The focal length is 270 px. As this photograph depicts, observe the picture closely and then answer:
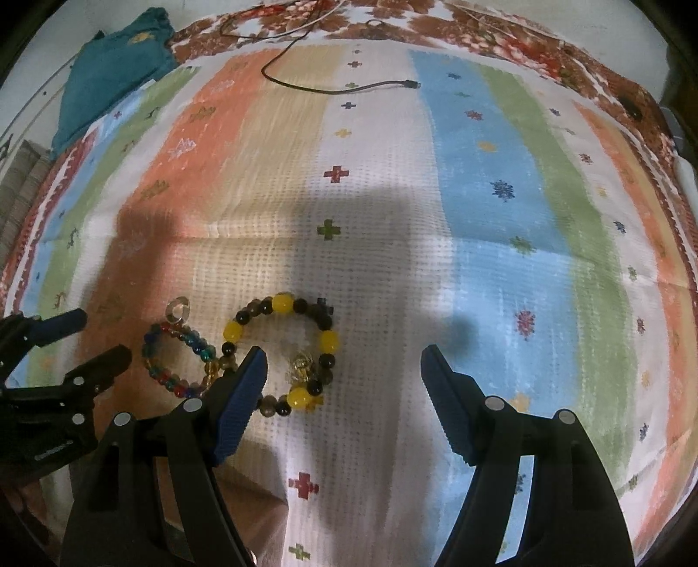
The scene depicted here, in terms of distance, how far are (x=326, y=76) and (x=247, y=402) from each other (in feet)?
1.205

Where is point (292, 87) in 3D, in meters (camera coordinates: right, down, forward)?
(-0.071, -0.249, 0.264)

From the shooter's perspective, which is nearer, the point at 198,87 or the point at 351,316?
the point at 351,316

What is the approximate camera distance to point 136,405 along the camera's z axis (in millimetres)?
143

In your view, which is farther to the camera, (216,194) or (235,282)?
(216,194)

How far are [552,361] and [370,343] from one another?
0.137 meters

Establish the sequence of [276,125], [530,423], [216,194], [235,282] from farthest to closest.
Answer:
[276,125] > [216,194] > [235,282] > [530,423]

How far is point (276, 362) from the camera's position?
0.159m

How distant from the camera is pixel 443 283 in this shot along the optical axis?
0.167 meters

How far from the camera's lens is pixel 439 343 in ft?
0.513

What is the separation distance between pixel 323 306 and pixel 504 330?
12.1 centimetres

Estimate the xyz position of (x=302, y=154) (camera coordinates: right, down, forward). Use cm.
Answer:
(-4.2, -11.8, 21.7)

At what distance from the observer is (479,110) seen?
0.244 m

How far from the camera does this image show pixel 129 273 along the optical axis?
0.181 meters

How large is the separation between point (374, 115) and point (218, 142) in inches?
6.59

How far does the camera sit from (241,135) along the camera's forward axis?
234 millimetres

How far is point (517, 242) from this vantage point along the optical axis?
6.89 inches
